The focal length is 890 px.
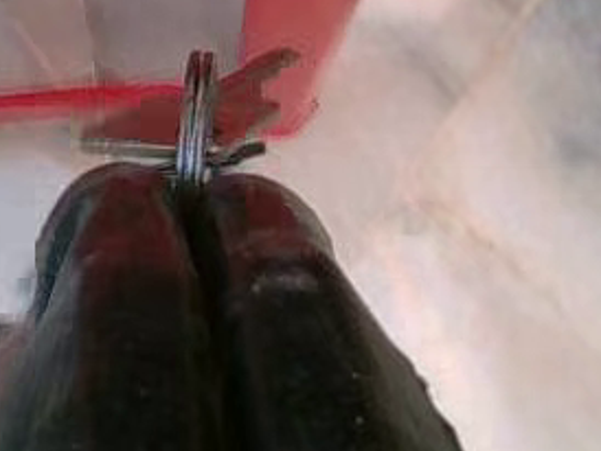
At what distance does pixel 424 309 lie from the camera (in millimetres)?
682

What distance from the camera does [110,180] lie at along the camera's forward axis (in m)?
0.086

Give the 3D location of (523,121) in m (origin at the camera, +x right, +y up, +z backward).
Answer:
(0.165, 0.080, -0.700)

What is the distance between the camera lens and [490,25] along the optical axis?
0.694 m

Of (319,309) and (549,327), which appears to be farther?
(549,327)

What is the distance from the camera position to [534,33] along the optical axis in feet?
2.298

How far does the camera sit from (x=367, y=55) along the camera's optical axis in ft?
2.219

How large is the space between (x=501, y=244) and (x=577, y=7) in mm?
191

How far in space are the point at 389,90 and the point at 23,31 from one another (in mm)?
279

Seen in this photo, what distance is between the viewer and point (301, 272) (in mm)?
69

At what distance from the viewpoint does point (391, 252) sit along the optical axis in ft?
2.226

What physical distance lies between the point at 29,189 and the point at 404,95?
290 mm

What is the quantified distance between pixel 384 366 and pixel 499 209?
0.646 meters

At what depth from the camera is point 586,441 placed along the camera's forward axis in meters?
0.699

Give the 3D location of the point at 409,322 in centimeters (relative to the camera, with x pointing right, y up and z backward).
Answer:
(7.7, -7.1, -67.9)

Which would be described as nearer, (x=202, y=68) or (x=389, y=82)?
(x=202, y=68)

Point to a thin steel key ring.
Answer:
(194, 117)
